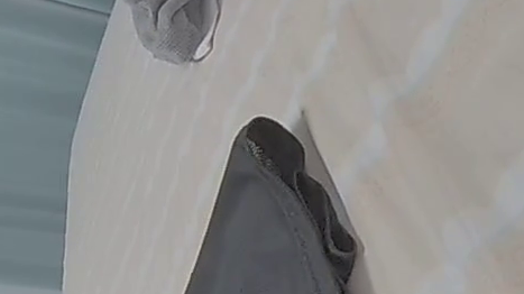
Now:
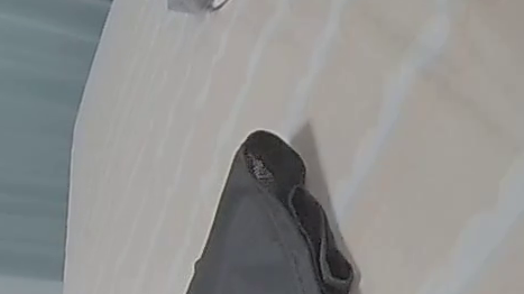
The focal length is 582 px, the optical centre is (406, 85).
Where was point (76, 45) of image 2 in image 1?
[74, 60]
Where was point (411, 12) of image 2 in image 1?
[356, 113]
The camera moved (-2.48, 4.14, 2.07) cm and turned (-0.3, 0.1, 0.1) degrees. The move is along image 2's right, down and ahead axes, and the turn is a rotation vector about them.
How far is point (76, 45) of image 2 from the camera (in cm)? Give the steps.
Same point in image 1: (74, 60)
Lens distortion: too large to triangulate
Depth by eye ≈ 178.2 cm
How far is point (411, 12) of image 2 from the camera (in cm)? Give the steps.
Same point in image 1: (356, 113)
Lens distortion: small
Without the rotation = (356, 113) rotated by (0.3, -0.1, -0.1) degrees = (355, 110)
Parallax in y = 110 - 12 = 98 px
Pixels from centre = 110 - 85 = 25 px
Depth = (focal length · move down - pixels from centre · move ahead) / parallax = (582 · 4.14 - 25 · 2.07) / 98 = (2409.48 - 51.75) / 98 = 2357.73 / 98 = 24.1 cm
